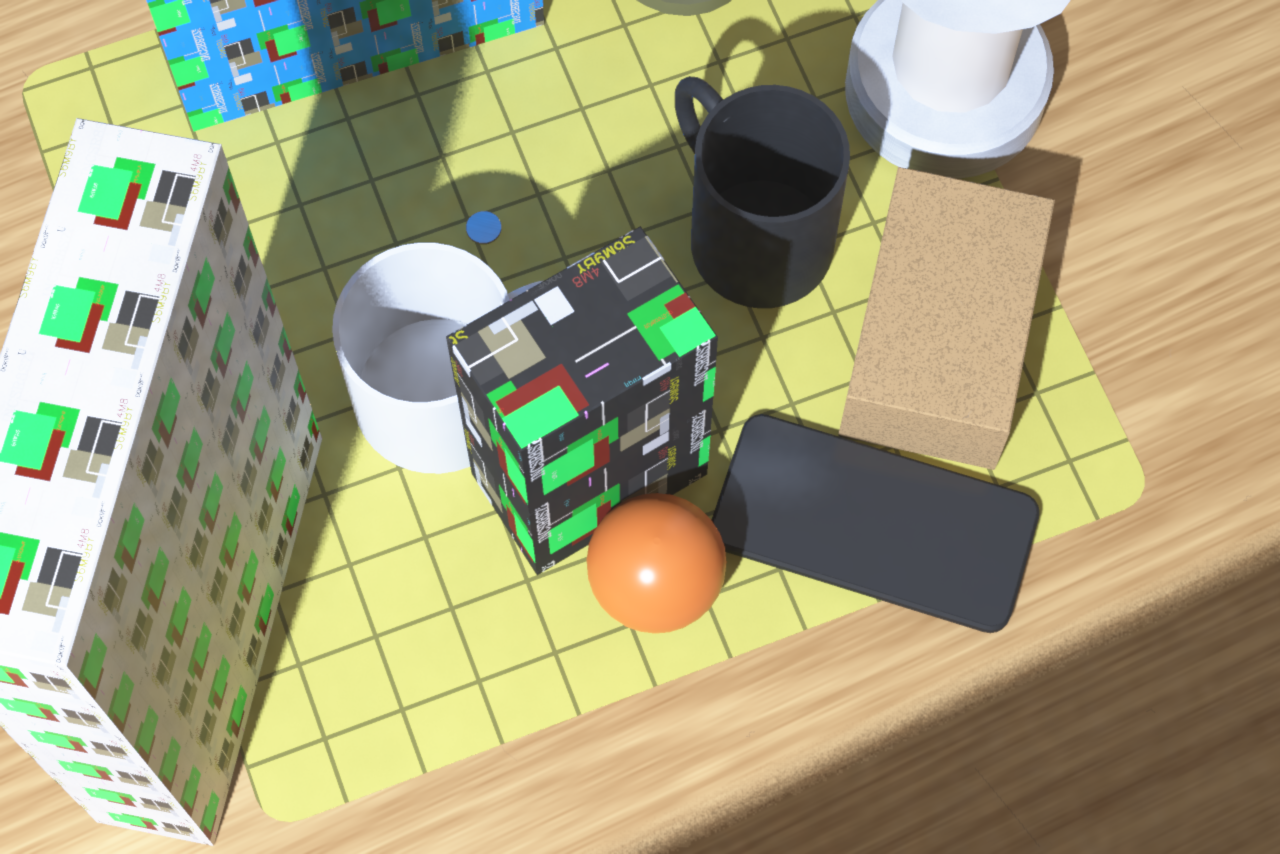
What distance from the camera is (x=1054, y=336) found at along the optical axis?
122.5cm

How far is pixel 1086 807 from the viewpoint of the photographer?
44.78 inches

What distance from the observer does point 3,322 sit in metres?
1.228

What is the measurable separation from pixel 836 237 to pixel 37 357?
0.472 metres

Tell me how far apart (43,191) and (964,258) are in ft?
1.571

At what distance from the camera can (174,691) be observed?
999 millimetres

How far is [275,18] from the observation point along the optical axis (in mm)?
1196

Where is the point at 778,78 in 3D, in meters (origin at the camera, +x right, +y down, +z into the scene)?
(0.074, -0.186, 1.279)

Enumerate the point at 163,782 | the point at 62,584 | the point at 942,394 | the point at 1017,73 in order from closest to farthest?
the point at 62,584, the point at 163,782, the point at 942,394, the point at 1017,73

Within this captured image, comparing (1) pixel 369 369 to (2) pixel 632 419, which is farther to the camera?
(1) pixel 369 369

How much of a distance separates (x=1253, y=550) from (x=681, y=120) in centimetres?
35.8

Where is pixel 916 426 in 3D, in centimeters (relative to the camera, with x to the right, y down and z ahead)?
(13.5, 0.0, 117.0)

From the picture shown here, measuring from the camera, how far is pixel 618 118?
127.0 centimetres

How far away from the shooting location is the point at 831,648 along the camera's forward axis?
116.6 cm

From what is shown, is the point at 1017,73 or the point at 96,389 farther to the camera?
the point at 1017,73

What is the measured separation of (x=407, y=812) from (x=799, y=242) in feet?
1.087

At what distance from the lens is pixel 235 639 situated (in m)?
1.094
